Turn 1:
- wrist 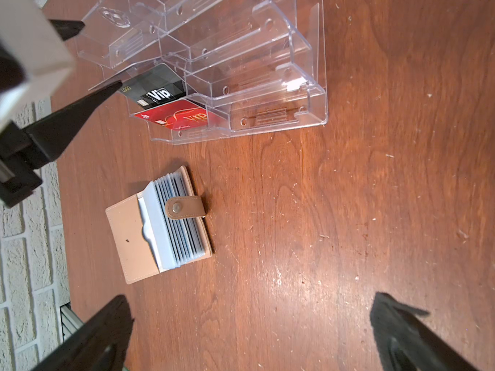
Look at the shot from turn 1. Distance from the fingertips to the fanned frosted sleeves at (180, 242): 8 inches.
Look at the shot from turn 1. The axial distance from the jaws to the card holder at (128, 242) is 8 inches.
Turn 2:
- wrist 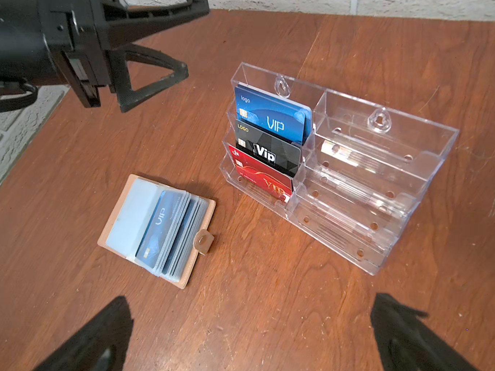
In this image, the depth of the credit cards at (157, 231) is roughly 12 inches.
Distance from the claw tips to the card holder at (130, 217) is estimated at 12 inches.
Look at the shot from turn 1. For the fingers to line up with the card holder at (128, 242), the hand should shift 7 inches left.
